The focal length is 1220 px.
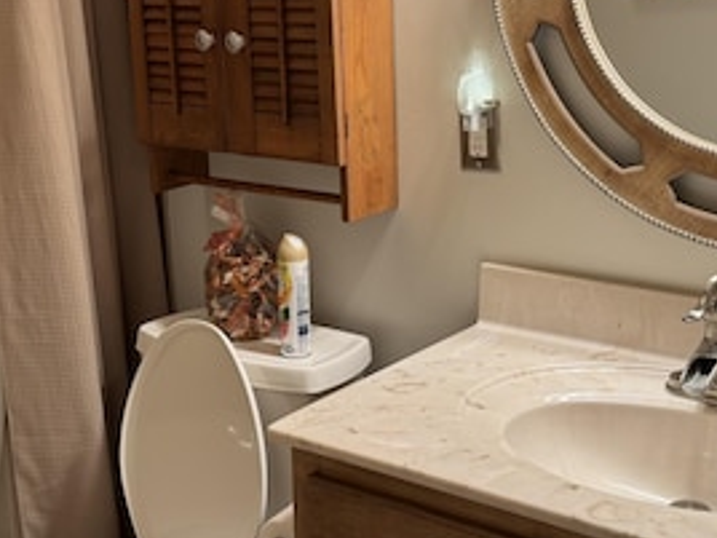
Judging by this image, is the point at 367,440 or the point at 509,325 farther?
the point at 509,325

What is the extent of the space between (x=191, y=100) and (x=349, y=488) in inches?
33.1

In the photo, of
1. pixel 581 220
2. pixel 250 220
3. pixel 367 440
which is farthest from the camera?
pixel 250 220

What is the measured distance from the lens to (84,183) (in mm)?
2303

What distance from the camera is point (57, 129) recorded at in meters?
2.18

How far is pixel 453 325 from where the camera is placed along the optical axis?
2076 millimetres

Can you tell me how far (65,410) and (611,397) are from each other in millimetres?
1068

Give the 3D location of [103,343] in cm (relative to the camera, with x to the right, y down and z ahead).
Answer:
(-49, 14, 239)

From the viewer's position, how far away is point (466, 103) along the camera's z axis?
1.93 m

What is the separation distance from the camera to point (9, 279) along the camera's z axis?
224 cm

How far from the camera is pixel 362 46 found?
196 centimetres

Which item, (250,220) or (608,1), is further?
(250,220)

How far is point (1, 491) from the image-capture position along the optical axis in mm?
2401

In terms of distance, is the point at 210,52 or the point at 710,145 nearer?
the point at 710,145

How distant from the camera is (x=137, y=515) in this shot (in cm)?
219

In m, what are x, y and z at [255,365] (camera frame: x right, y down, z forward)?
(-0.17, 0.16, 2.06)

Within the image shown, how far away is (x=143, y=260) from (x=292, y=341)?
50 centimetres

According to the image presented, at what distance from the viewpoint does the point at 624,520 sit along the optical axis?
1346 mm

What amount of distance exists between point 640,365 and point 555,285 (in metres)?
0.19

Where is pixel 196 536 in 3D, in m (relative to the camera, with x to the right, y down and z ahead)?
(-0.27, 0.45, 2.12)

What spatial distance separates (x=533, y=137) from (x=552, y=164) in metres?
0.05

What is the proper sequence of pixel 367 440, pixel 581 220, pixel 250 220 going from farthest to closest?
pixel 250 220
pixel 581 220
pixel 367 440

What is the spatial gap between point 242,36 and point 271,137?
0.58ft
